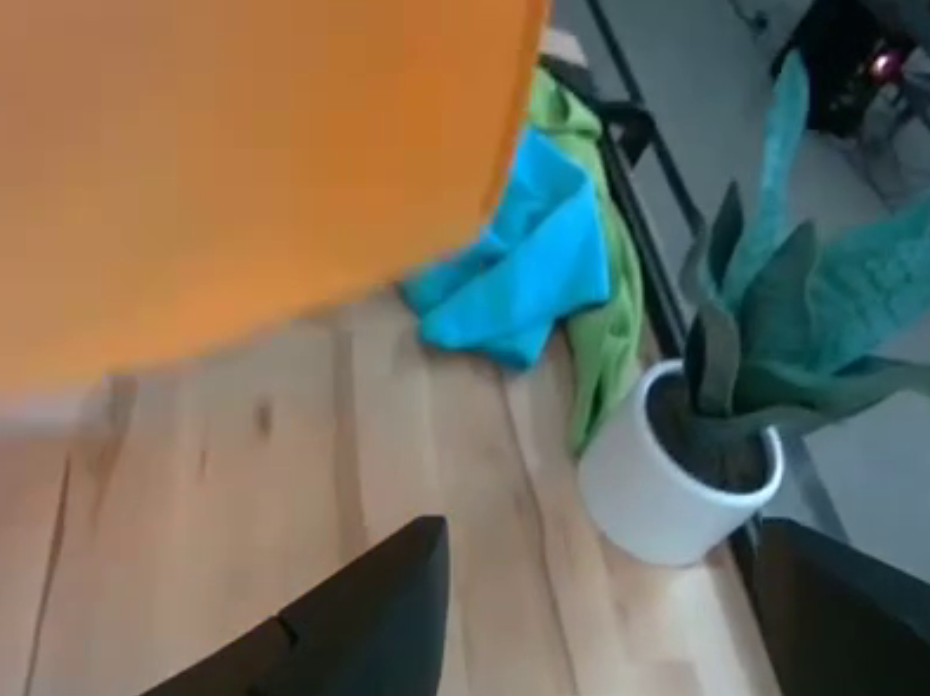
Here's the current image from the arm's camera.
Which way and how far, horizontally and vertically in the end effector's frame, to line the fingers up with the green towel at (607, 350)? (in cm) 2.4 to the right and 7.6 down
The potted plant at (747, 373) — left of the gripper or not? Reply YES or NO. NO
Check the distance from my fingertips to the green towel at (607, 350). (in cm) 39.0
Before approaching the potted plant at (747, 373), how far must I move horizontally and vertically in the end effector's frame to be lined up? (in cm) 8.1 to the right and 5.2 down
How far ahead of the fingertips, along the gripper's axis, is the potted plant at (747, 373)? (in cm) 25.3
